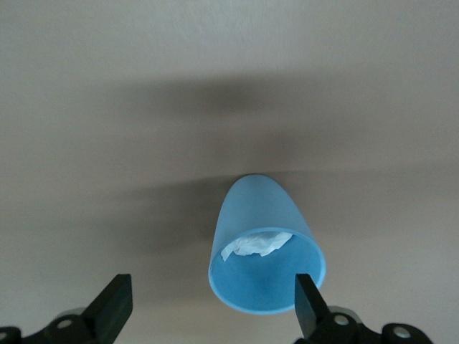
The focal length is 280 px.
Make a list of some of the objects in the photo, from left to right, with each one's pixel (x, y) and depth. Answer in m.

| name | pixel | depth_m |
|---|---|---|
| blue plastic cup | [253, 284] | 0.226 |
| white tissue | [263, 244] | 0.243 |

